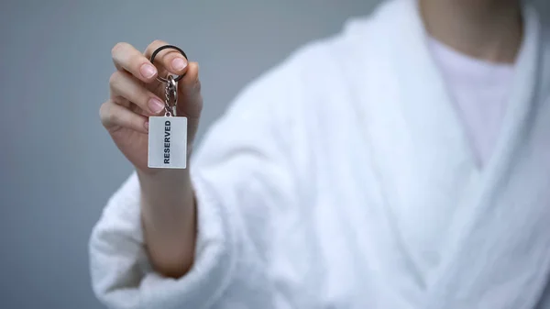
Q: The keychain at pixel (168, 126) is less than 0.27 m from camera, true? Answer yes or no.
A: no
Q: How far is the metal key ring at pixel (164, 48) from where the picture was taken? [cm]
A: The camera is 59.0 cm from the metal key ring at pixel (164, 48).
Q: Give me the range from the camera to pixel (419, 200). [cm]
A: Roughly 76.9 cm from the viewpoint.
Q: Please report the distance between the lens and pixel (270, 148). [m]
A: Roughly 0.797 m from the viewpoint.
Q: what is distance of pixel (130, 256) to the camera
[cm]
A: Somewhere near 68.2 cm.
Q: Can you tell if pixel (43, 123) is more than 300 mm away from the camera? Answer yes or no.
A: yes
